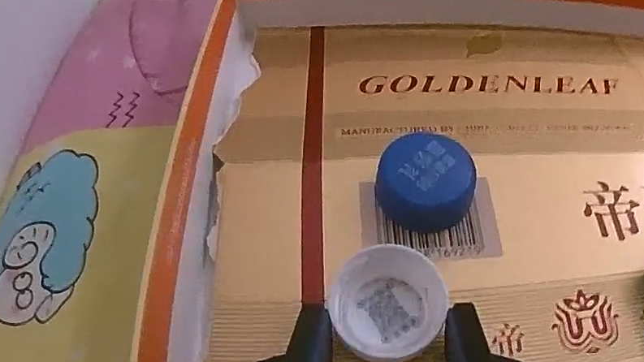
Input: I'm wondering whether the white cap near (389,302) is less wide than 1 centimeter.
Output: No.
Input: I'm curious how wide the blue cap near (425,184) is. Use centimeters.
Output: 2.8
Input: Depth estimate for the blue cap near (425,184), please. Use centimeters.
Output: 14.1
